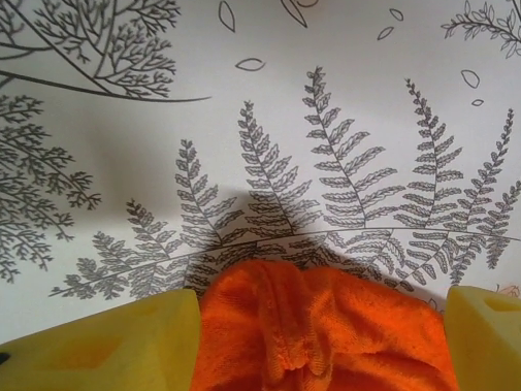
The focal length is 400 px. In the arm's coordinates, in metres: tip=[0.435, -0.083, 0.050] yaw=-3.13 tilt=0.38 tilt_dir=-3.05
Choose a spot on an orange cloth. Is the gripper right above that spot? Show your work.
Orange cloth: at (319, 335)
Going straight down, the gripper lands at: (281, 231)
Offset right in the image ≈ 0.005 m
Offset up in the image ≈ -0.028 m
Image right, in the arm's axes = (cos(yaw), sin(yaw)) = (cos(-3.13), sin(-3.13)) = (-1.000, -0.012)
Image up, in the arm's axes = (-sin(yaw), cos(yaw)) = (0.012, -1.000)
Move = offset right × image right + offset up × image up = 0.005 × (-1.000, -0.012) + (-0.028) × (0.012, -1.000) = (-0.005, 0.028) m
Target = tip + move = (0.435, -0.083) + (-0.005, 0.028) = (0.430, -0.055) m
Distance to move = √((-0.005)² + 0.028²) = 0.028 m
Lined up (within 0.02 m)? 0.028 ≥ 0.02, so no
